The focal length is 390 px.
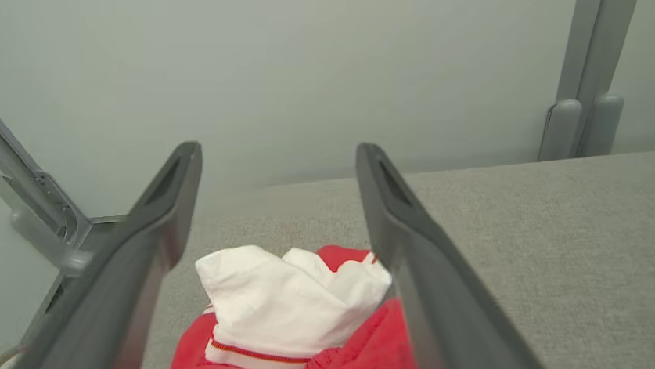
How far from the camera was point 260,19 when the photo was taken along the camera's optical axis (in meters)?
0.509

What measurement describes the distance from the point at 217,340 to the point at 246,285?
33 mm

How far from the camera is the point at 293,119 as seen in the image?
2.094ft

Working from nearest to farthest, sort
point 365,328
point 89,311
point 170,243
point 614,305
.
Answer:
1. point 89,311
2. point 170,243
3. point 365,328
4. point 614,305

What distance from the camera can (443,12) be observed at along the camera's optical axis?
1.672ft

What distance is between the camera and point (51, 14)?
0.489 metres

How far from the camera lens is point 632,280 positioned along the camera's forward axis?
0.273 meters

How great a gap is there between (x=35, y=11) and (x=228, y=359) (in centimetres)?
58.4

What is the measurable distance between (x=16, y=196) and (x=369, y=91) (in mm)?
669

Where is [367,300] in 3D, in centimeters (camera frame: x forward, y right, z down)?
(25.2, 2.4, 7.1)

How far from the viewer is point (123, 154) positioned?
2.295 feet

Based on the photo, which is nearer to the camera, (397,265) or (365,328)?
(397,265)

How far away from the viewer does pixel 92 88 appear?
0.585 meters

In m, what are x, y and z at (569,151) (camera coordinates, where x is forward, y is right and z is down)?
(0.667, 0.384, -0.055)

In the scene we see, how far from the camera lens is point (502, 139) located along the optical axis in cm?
67.0

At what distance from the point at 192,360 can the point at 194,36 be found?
45.6cm

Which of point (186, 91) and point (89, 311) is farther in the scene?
point (186, 91)

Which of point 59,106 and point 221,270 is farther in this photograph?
point 59,106

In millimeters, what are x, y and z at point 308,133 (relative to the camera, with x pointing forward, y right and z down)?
(661, -32, -88)

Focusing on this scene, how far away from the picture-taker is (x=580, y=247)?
29.4 cm

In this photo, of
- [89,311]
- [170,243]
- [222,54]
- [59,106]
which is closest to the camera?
[89,311]

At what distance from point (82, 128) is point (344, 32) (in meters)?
0.510

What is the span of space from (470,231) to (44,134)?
2.465 ft
